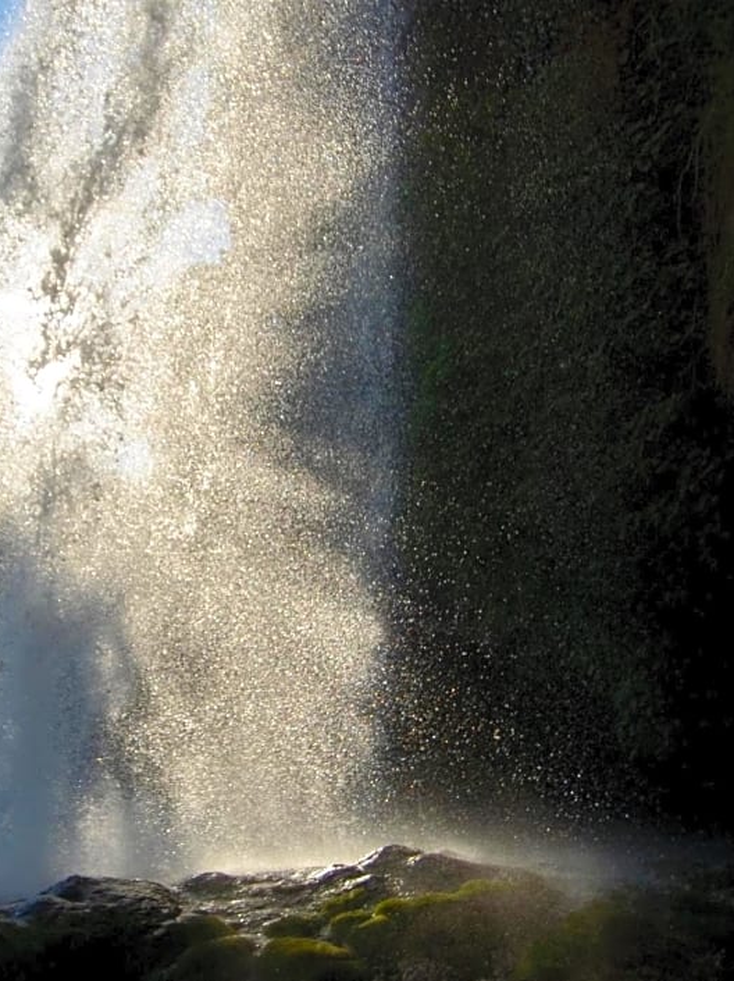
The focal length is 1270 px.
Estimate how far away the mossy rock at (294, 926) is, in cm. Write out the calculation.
Opposite edges: (266, 926), (324, 926)
Actual size ≈ 26.9 cm
Apparent size = 324 − 266 = 58 px
Depth = focal length × actual size / apparent size = 1270 × 26.9 / 58 = 589.0 cm
